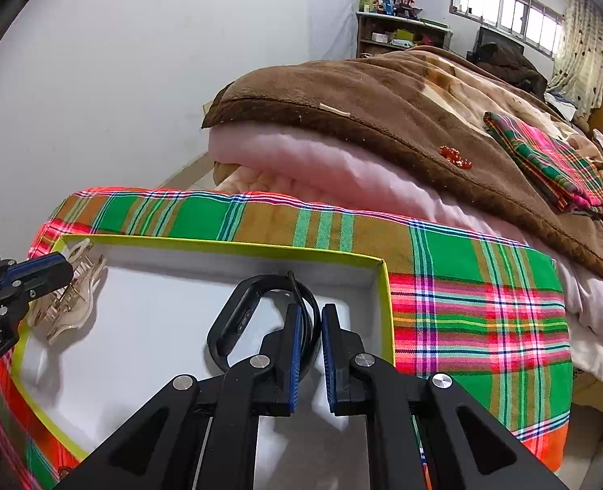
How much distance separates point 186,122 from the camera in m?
0.853

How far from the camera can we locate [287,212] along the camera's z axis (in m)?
0.185

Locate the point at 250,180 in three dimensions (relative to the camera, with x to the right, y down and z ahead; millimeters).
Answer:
(-73, -93, 348)

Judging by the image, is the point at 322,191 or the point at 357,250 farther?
the point at 322,191

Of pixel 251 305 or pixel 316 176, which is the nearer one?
pixel 251 305

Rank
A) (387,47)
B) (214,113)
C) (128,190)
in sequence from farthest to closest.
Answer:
(387,47) → (214,113) → (128,190)

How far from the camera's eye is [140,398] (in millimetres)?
108

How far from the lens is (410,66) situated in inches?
17.20

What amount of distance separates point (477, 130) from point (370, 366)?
509mm

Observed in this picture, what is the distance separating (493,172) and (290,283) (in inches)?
13.86

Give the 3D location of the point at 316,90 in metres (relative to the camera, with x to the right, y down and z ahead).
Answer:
(0.019, -0.213, 0.297)

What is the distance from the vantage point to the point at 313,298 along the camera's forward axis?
0.431 ft

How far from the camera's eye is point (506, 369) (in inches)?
4.18

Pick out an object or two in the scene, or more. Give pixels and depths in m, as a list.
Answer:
- black wristband (246,314): 0.132 m
- plaid cloth (453,286): 0.145 m

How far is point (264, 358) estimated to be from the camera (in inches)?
3.01

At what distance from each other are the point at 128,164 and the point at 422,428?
1.012 m

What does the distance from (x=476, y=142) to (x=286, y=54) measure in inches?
47.84

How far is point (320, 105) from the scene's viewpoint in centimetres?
27.3
